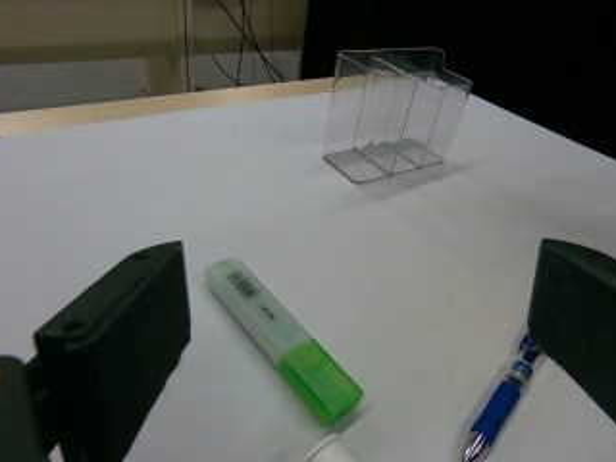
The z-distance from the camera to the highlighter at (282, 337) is 22.2 cm.
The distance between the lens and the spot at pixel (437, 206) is 37.2 cm.
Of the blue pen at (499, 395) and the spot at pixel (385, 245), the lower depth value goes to the blue pen at (499, 395).
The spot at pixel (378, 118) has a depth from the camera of 34.8 cm.
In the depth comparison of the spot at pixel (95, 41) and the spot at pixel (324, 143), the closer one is the spot at pixel (324, 143).
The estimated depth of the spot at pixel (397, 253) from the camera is 31.4 cm.
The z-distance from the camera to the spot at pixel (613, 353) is 7.6 cm.
